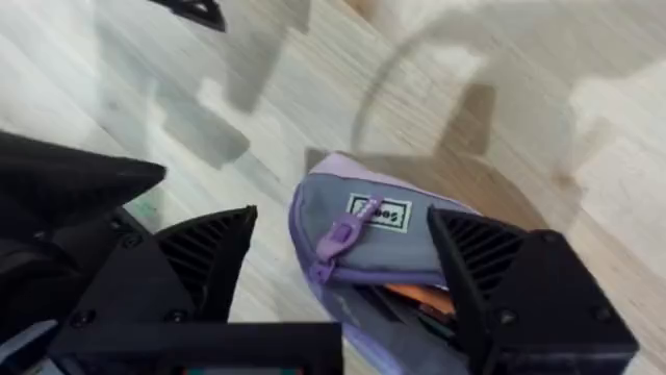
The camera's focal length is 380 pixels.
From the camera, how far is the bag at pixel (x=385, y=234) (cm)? 22.9 centimeters, roughly.
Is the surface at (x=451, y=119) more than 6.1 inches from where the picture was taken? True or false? True.
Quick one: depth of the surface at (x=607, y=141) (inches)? Roughly 8.9 inches.
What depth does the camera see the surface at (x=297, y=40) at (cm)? Approximately 27.1 centimeters.
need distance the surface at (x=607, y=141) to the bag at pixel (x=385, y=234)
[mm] Best guess: 143 millimeters.
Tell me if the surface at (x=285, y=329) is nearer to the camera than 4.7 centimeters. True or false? False.
